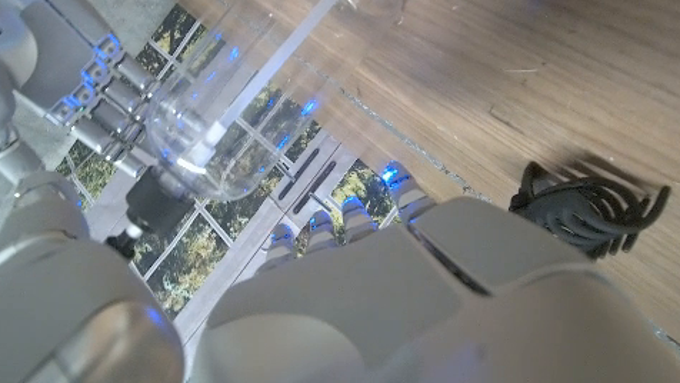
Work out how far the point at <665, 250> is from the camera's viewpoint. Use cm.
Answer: It's roughly 19.1 centimetres from the lens.
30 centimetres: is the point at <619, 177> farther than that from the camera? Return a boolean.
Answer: false
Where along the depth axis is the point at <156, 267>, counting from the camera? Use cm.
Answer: Looks like 66.0 centimetres.
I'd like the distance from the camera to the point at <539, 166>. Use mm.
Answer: Around 206 millimetres.
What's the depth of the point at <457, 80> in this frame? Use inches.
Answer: It's about 7.6 inches away.
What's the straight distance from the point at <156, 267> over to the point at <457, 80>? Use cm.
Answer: That's roughly 69.5 centimetres.
